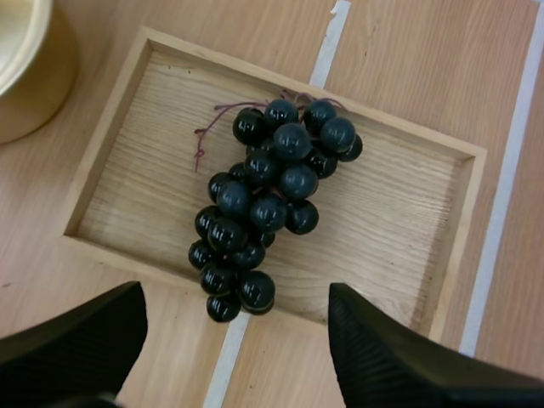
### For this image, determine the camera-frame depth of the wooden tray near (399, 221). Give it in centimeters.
about 23.8 centimeters

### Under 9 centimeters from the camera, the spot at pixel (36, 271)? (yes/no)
no

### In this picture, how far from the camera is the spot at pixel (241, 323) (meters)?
about 0.230 meters

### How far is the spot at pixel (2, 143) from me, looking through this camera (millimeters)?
about 231 millimeters

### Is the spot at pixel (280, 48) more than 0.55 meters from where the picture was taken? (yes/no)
no

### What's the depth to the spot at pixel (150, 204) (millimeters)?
about 228 millimeters

